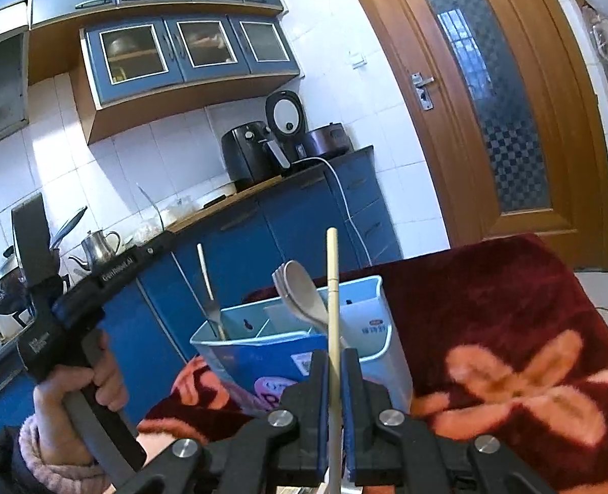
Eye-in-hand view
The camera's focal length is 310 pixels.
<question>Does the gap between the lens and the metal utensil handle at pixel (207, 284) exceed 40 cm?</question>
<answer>No</answer>
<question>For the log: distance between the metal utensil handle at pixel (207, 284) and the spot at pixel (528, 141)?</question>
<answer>133.5 cm</answer>
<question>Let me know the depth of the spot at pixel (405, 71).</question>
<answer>120.1 cm</answer>
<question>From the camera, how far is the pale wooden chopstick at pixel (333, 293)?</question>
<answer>13.7 cm</answer>
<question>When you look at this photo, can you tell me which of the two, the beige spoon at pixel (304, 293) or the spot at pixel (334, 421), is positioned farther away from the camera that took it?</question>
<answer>The beige spoon at pixel (304, 293)</answer>
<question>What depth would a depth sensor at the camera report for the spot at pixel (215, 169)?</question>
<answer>147.9 cm</answer>
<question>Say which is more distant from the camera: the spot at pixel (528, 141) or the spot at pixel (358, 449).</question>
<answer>The spot at pixel (528, 141)</answer>
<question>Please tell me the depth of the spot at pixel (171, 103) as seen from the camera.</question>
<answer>117.8 cm</answer>
